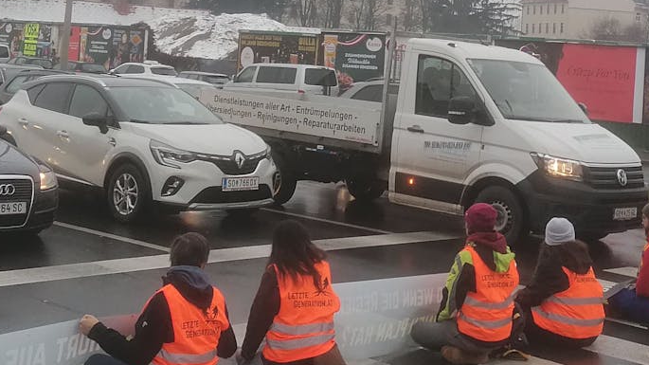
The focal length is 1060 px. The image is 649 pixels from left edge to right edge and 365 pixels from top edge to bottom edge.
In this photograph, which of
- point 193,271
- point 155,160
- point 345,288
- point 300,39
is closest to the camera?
point 193,271

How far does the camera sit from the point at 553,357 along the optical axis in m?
7.55

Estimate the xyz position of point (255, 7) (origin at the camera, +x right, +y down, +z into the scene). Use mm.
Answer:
(-5007, -12749, 76879)

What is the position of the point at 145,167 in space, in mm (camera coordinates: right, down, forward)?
(-2024, -177, 12119)

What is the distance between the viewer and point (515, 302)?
7.80 m

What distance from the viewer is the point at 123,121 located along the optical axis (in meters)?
12.6

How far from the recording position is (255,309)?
20.0 ft

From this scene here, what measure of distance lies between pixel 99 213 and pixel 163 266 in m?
3.44

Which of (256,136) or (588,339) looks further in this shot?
(256,136)

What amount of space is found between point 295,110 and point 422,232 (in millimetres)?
2607

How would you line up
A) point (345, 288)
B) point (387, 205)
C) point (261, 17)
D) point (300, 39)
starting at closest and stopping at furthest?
point (345, 288)
point (387, 205)
point (300, 39)
point (261, 17)

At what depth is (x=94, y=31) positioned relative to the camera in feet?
163

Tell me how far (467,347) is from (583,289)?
3.46 feet

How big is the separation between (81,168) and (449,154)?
14.7 feet

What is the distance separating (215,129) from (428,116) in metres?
2.63

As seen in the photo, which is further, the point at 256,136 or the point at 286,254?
the point at 256,136

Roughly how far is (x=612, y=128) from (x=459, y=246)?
2049 cm

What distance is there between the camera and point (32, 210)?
1030cm

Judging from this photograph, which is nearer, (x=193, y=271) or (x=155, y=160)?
(x=193, y=271)

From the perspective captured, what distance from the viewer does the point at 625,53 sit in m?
31.4

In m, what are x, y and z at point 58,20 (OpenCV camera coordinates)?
(-15.44, -9.43, 61.92)

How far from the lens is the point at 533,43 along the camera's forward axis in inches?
1277

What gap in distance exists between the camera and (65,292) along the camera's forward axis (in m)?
8.72
